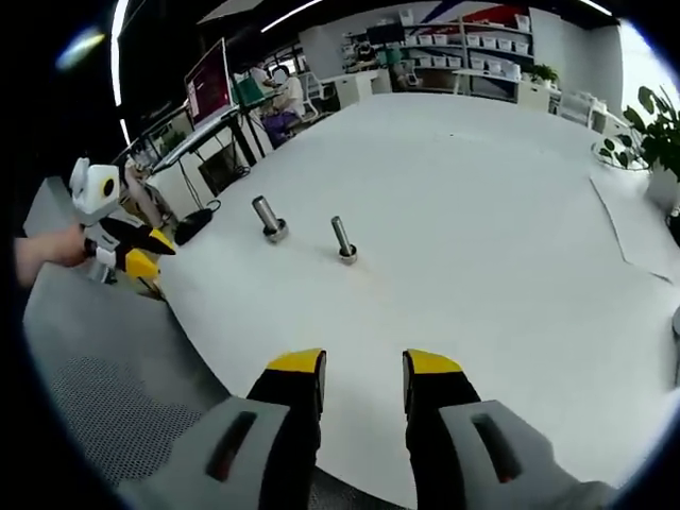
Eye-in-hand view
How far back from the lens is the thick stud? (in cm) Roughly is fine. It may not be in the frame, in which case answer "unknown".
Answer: 28 cm
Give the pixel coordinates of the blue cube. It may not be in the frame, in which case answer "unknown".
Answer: unknown
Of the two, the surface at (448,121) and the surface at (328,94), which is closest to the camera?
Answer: the surface at (448,121)
